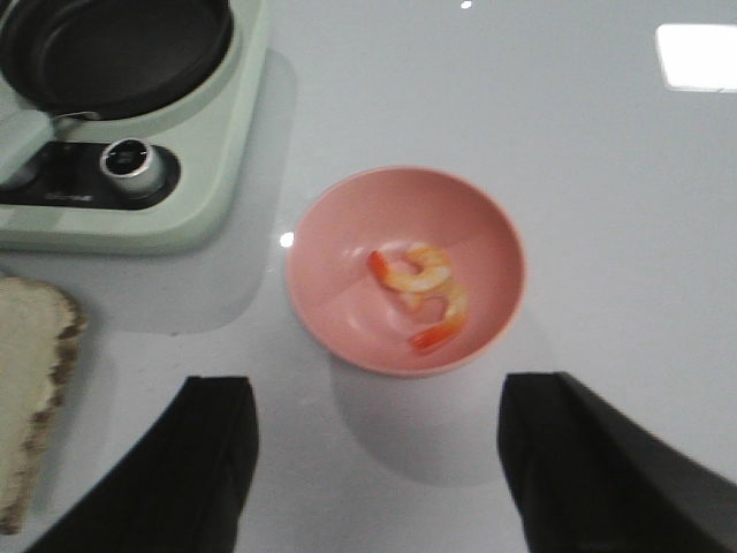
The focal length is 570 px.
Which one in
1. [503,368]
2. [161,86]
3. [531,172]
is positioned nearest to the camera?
[503,368]

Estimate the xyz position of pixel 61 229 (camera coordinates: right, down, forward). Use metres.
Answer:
(-0.184, -0.020, 0.347)

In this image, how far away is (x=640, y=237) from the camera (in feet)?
1.232

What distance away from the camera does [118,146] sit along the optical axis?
0.345m

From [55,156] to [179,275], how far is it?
0.108m

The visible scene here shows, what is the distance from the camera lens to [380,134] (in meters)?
0.437

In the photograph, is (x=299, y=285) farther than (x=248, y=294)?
No

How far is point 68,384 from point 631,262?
0.369 metres

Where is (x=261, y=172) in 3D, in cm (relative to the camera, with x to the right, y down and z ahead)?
(-7.8, -6.9, 42.8)

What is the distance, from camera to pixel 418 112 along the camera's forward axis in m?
0.444

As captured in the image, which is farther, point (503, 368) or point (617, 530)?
point (503, 368)

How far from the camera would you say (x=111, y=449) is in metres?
0.342

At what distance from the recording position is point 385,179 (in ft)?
1.146

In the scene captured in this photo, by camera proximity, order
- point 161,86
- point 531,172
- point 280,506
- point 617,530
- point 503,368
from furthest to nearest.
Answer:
point 531,172 → point 161,86 → point 503,368 → point 280,506 → point 617,530

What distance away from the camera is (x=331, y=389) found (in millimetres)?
344

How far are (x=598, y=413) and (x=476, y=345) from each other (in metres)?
0.213

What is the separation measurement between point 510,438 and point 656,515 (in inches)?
1.35

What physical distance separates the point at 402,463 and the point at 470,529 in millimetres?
48

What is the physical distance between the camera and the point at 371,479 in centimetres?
31.8

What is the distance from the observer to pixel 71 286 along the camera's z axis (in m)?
0.395

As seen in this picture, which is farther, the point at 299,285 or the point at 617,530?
the point at 299,285

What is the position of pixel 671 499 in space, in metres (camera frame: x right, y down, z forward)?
(0.039, 0.030, 0.073)

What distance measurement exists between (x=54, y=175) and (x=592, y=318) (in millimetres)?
349
